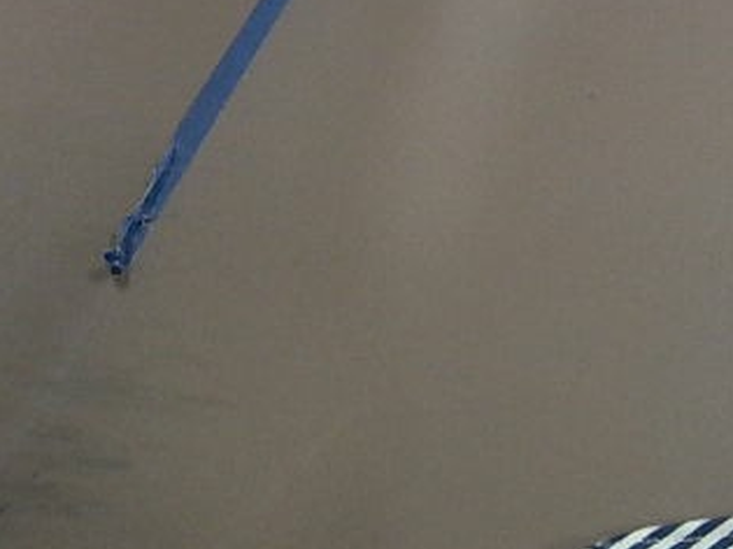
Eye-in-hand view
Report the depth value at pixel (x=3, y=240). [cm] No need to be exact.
The distance between the lens and pixel (x=3, y=240) is 33 cm.
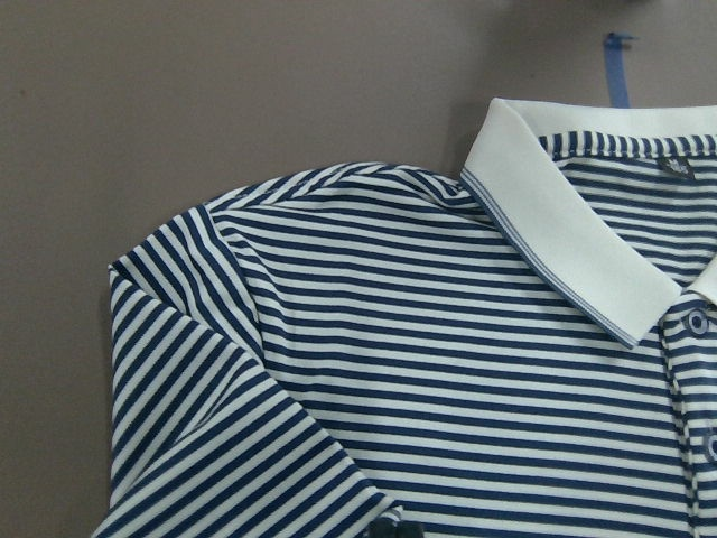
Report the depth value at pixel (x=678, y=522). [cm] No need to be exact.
The distance between the lens and pixel (x=678, y=522) is 19 cm.
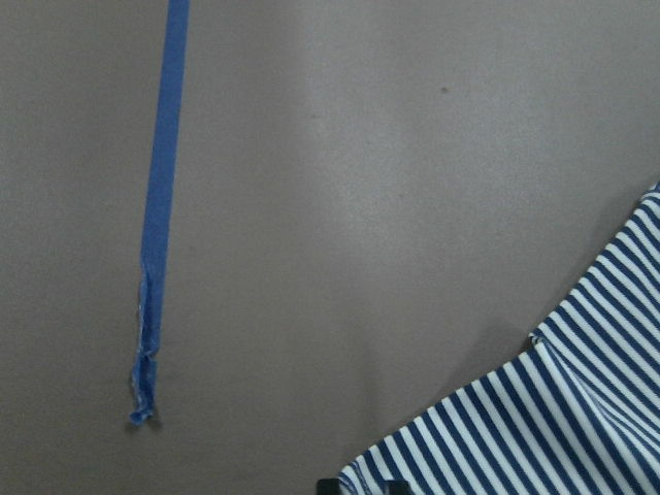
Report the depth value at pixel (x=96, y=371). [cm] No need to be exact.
The distance between the lens and pixel (x=96, y=371) is 17 cm.
